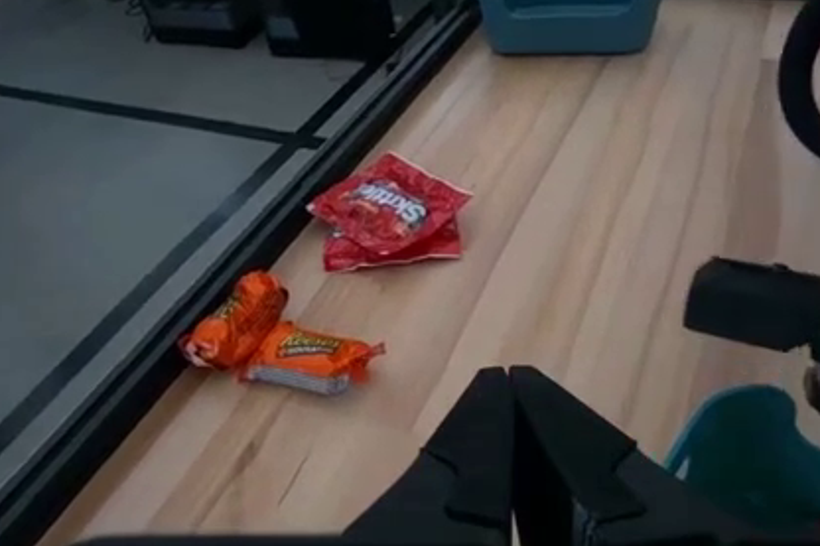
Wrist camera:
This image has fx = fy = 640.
[request] Distance from the orange pack located at (227, 338) to the red pack located at (389, 204)? No need to be exact.
[reply] ~13 centimetres
[request] gripper aperture needed for the orange pack located at (227, 338)? No need to be exact.
[reply] ~3 centimetres
[request] Estimate the actual length of the orange pack located at (227, 338). No need to be exact.
[reply] ~6 centimetres
[request] Need depth of the red pack located at (389, 204) from the camera. No need to be exact.
[reply] ~39 centimetres
